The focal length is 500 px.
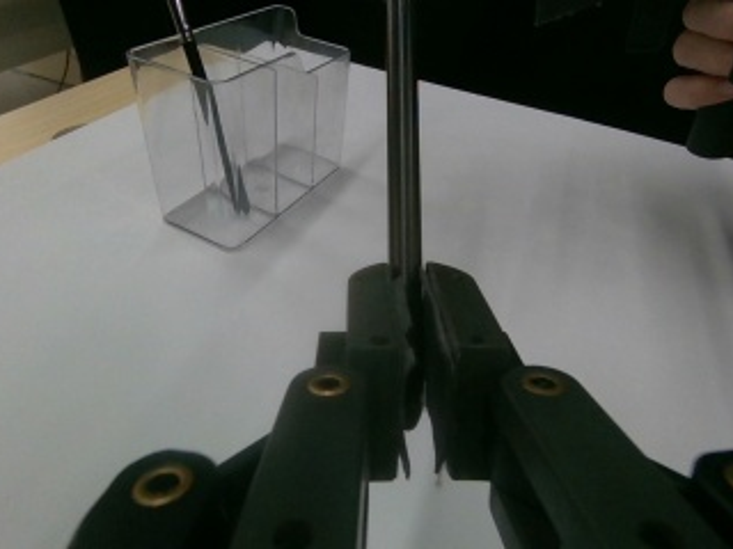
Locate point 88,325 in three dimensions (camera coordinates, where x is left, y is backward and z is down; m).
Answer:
(0.135, -0.237, 0.025)

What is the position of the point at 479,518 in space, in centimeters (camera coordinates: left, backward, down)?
(-4.3, -19.1, 9.4)

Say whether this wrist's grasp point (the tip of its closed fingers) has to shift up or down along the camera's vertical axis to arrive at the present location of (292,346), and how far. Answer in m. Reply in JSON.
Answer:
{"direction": "down", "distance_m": 0.028}

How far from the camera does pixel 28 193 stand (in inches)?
12.16

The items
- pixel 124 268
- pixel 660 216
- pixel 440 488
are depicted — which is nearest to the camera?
pixel 440 488

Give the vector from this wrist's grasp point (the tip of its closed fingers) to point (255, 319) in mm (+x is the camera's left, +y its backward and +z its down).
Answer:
(65, -139, 15)

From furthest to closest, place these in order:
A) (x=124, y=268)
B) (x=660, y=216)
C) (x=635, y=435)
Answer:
1. (x=660, y=216)
2. (x=124, y=268)
3. (x=635, y=435)

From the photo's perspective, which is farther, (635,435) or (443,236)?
(443,236)

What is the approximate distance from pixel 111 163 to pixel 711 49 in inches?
14.18

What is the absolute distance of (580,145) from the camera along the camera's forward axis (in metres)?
0.442

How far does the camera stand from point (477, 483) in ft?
0.659

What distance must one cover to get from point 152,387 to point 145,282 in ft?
0.226

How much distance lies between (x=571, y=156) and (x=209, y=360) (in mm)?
343

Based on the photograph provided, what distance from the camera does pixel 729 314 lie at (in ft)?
0.976

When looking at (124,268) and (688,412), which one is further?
(124,268)

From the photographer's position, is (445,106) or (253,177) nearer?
(253,177)

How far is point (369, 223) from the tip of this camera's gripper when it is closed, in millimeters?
214

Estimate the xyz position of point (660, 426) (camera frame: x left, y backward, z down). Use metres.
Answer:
(-0.138, -0.233, 0.071)

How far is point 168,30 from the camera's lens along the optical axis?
1028 millimetres

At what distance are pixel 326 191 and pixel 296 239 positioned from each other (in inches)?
2.29

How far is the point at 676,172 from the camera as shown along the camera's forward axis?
0.424m

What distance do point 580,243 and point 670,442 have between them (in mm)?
145

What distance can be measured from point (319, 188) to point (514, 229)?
0.447 ft

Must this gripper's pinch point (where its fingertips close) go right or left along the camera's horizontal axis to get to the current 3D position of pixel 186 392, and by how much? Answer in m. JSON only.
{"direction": "left", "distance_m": 0.087}

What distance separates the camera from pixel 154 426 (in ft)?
0.667

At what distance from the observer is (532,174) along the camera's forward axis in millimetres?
392

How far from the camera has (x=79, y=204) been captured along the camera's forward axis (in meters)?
0.305
